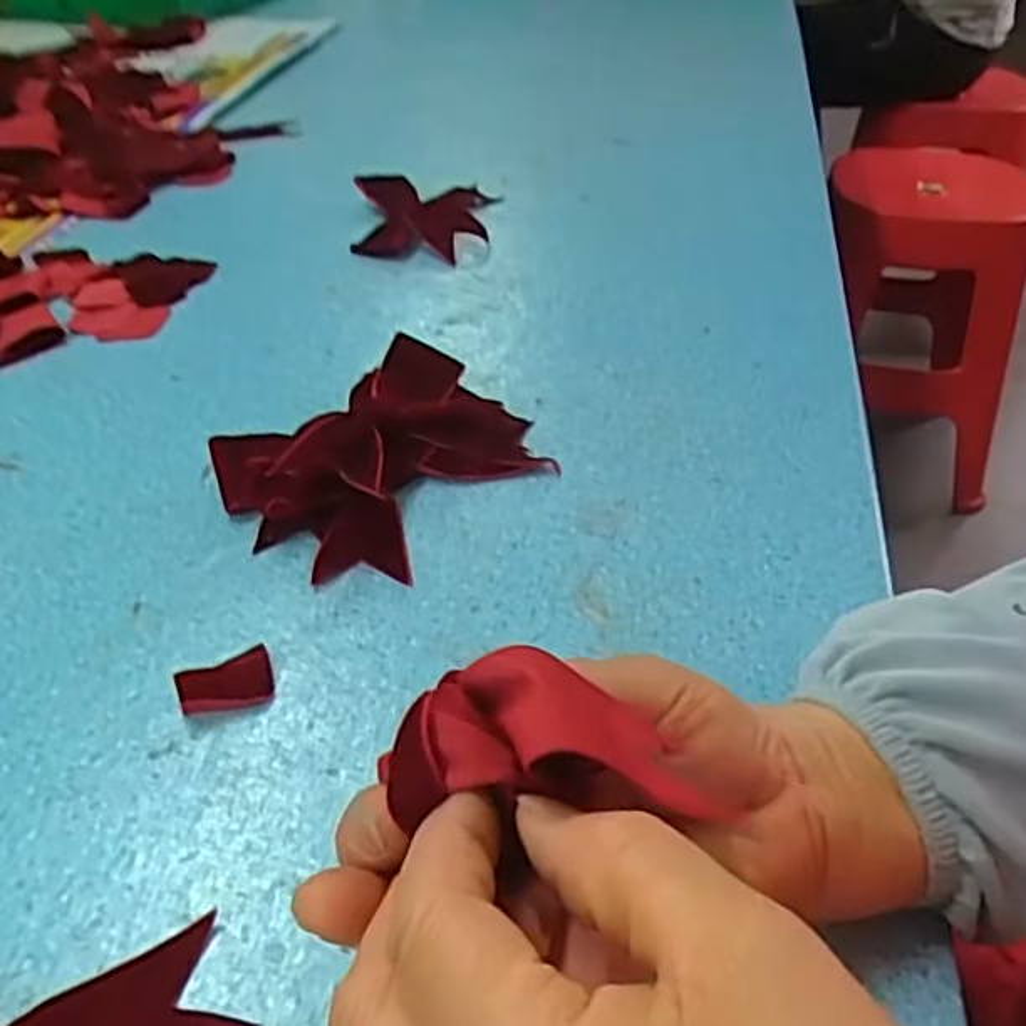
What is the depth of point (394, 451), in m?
0.414
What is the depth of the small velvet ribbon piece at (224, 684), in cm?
35.3
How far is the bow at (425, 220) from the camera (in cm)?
67.2
